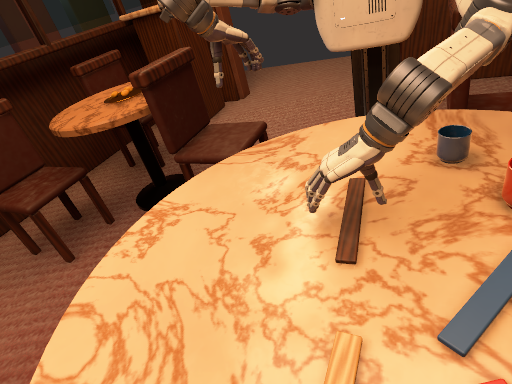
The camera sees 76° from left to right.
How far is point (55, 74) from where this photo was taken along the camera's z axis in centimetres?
282.0

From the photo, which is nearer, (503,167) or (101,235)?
(503,167)

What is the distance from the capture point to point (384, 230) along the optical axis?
0.576 metres

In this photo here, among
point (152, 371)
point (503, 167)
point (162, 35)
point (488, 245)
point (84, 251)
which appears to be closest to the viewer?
point (152, 371)

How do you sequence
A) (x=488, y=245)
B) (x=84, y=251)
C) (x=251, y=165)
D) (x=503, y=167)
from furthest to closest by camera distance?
(x=84, y=251)
(x=251, y=165)
(x=503, y=167)
(x=488, y=245)

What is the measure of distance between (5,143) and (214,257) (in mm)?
2070

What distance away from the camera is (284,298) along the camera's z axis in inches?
20.07

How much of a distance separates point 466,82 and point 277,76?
334.3 cm

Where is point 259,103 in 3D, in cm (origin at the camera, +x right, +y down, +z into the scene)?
(3.9, -98.2, 362.2)

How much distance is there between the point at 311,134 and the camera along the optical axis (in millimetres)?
952

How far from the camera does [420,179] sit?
0.667 metres

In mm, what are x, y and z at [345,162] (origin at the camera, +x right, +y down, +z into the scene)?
(140, -46, 510)

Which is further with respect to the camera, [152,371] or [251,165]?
[251,165]

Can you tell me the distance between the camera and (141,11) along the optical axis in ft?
9.721

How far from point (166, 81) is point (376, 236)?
60.48 inches

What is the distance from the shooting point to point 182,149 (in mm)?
1919

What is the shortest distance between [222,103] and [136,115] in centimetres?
210.0

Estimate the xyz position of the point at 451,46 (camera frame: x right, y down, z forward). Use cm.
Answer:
(28.2, -21.0, 47.1)

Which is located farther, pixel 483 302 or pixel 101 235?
pixel 101 235

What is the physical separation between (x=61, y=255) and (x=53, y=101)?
152.8cm

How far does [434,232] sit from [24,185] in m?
2.312

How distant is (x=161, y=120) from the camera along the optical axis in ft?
5.745

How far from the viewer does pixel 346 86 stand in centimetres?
340.9
